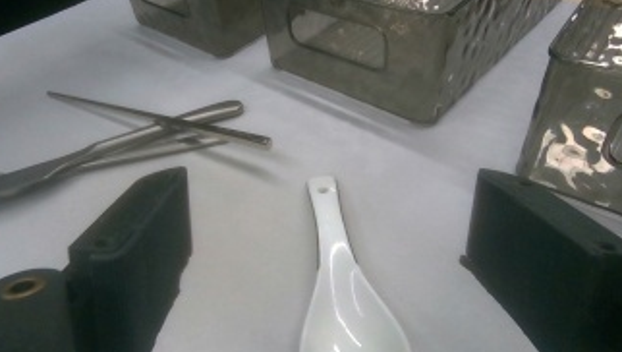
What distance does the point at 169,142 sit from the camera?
0.951ft

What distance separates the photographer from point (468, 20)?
0.807ft

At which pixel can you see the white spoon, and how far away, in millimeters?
(350, 318), 189 millimeters

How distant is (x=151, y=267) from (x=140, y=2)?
407mm

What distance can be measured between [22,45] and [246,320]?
41.8cm

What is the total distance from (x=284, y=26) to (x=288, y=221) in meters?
0.15

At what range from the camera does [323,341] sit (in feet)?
0.60

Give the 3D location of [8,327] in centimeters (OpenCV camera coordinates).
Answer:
(-3.9, 2.0, 5.3)

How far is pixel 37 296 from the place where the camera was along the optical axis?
0.194 feet

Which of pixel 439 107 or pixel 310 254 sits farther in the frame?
pixel 439 107

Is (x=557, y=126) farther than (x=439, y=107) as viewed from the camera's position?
No

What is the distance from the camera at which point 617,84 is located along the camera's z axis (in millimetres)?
176

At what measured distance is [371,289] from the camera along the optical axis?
0.19 meters

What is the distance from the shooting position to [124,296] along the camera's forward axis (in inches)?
2.58

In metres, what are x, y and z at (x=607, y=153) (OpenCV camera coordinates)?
(0.135, -0.010, 0.197)

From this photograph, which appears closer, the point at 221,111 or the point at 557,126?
the point at 557,126

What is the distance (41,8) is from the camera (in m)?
0.61

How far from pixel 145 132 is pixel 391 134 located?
0.17 metres
